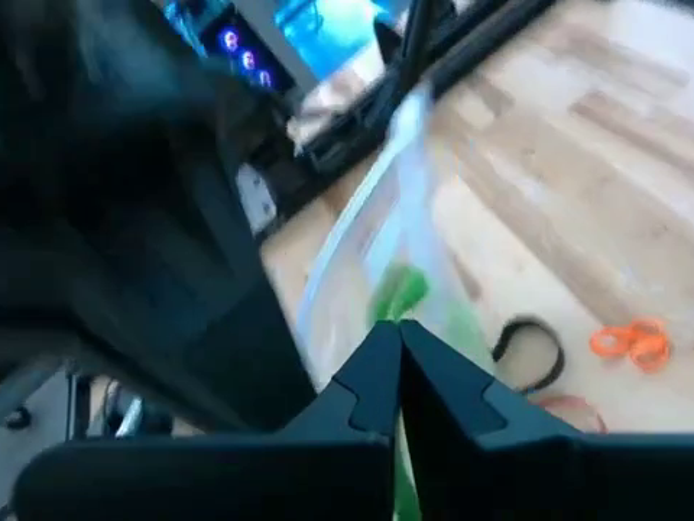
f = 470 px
Can you tell how far point column 678, row 227 is from the camera? Tell me briefly. The z-distance from the camera to point column 678, row 227 is 30.2 cm.
Depth of point column 75, row 113 from the viewer? Tell me briefly. The camera sees point column 75, row 113 at a depth of 7.7 cm.
Tell me if point column 492, row 191 is farther away than point column 250, row 291. Yep.
